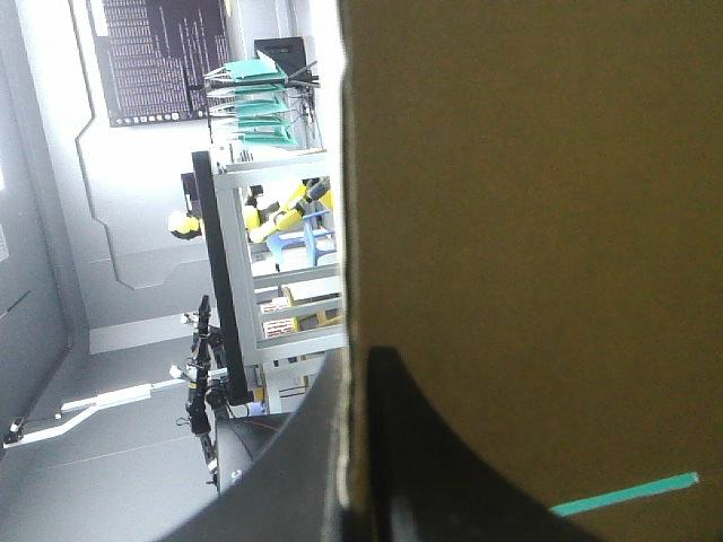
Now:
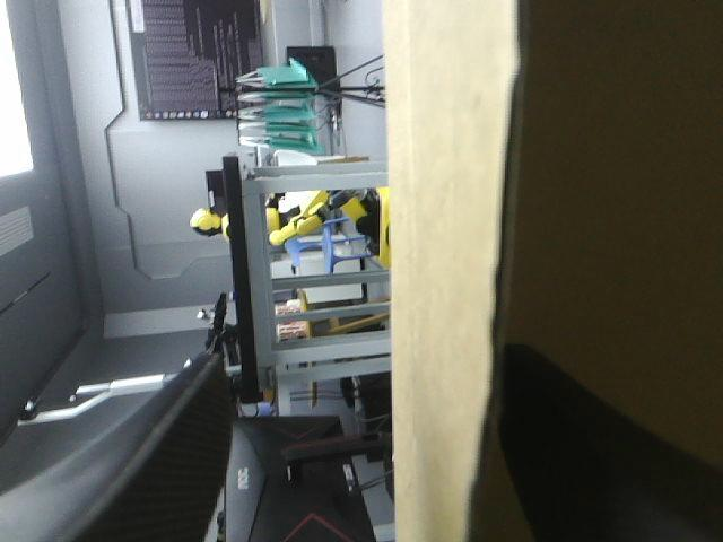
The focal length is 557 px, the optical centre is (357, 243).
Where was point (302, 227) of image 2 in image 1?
[282, 223]
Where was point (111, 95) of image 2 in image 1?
[79, 104]
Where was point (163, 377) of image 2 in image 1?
[149, 386]
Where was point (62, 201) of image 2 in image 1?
[36, 216]
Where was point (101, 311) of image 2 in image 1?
[85, 324]
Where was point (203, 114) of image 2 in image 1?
[175, 116]
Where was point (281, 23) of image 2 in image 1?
[247, 16]
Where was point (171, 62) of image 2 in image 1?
[137, 67]
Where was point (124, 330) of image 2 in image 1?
[110, 344]
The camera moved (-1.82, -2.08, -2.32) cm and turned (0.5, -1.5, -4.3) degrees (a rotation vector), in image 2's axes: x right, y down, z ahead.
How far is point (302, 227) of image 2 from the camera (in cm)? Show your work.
In image 1: (282, 223)
Lens distortion: small
Corrected for the turn = (282, 223) rotated by (-0.5, 1.5, 4.3) degrees = (298, 223)
Shift in x = 298 − 302 = -4 px, too small to triangulate
Depth ≈ 363.1 cm
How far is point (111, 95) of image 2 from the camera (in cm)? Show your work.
In image 1: (79, 104)
Lens distortion: small
Corrected for the turn = (79, 104) rotated by (-0.5, 1.5, 4.3) degrees = (108, 91)
Shift in y = 91 − 95 = -4 px, too small to triangulate
Depth ≈ 478.1 cm
